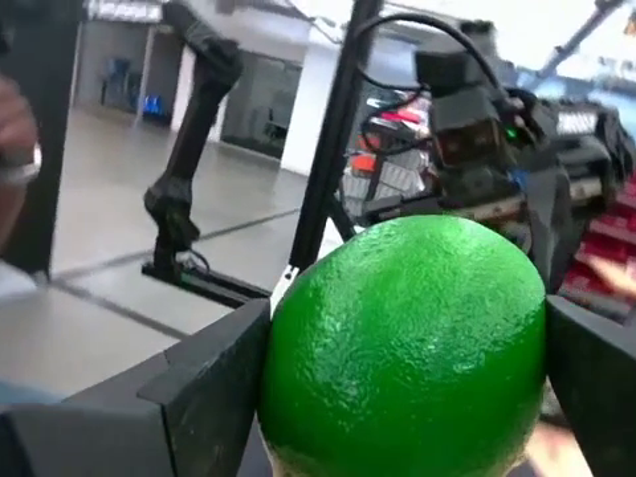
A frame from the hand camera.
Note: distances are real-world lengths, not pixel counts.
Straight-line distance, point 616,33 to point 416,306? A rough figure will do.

193 inches

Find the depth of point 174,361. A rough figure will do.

3 inches

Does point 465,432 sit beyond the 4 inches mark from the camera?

no

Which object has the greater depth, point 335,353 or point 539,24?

point 539,24

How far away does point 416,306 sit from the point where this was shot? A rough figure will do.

3 inches

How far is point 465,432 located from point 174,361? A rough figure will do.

2 inches

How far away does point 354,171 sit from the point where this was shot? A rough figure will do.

102 inches

